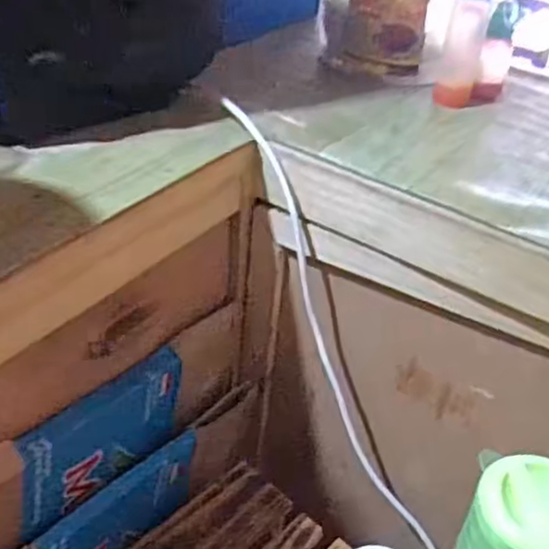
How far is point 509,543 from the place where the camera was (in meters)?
0.546

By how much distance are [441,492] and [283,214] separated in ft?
1.462

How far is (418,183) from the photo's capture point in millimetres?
817

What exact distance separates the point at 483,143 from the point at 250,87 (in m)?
0.356

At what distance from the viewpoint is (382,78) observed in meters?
1.080

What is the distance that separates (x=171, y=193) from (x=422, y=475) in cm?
52.9

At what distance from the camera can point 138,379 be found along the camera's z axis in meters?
0.817

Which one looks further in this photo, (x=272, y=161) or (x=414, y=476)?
(x=414, y=476)

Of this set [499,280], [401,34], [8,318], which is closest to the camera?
[8,318]

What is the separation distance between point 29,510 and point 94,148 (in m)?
0.395

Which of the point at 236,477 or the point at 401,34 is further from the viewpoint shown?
the point at 401,34

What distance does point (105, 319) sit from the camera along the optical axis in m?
0.755

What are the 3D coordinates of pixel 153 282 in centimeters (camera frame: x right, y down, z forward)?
(-14.1, 1.1, 81.2)

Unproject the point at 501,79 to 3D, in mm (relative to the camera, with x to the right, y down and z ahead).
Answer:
(359, -308, 1085)

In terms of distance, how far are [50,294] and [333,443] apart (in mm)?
527

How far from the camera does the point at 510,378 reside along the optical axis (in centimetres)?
85.6

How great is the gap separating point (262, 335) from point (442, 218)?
13.74 inches

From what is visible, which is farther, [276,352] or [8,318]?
[276,352]

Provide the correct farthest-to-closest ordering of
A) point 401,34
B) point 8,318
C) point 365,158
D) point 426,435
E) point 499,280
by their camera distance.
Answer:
point 401,34, point 426,435, point 365,158, point 499,280, point 8,318

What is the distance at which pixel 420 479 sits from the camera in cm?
95.5

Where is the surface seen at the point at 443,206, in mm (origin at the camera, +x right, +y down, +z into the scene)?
(191, -76, 766)

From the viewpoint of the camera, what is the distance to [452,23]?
1012 millimetres

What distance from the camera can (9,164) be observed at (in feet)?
2.471
